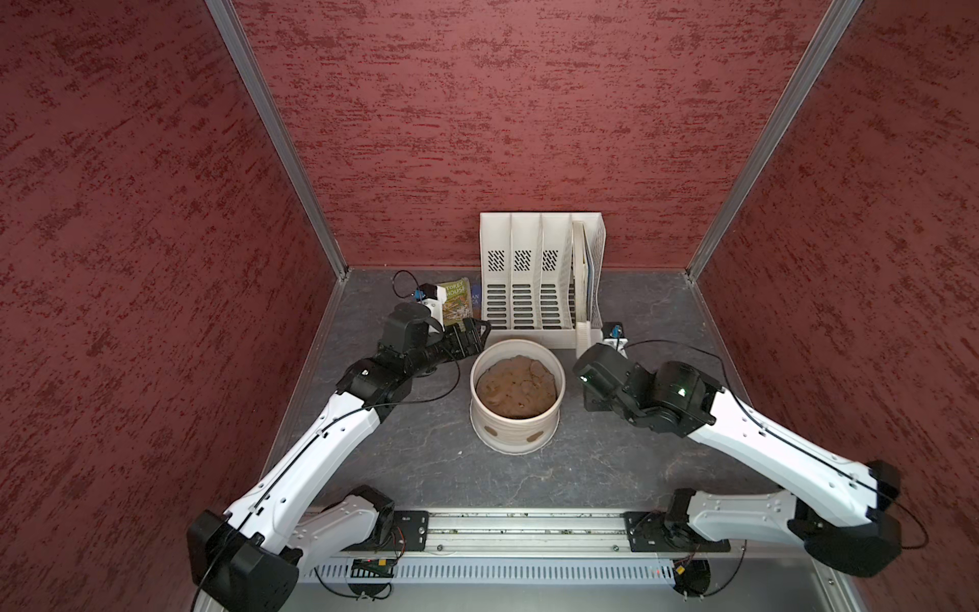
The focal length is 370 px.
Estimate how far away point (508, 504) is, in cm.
79.4
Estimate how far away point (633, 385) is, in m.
0.50
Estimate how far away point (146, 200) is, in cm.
58.2
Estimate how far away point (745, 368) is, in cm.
102.4
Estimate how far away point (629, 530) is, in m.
0.76
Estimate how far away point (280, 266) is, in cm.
94.0
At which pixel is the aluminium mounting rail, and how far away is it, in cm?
(462, 535), 76.2 cm
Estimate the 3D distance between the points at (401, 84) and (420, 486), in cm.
89.3
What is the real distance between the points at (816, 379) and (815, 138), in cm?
52.1
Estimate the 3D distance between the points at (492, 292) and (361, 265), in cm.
47.1
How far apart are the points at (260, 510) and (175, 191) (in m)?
0.56
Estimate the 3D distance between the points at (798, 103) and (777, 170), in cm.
14.5
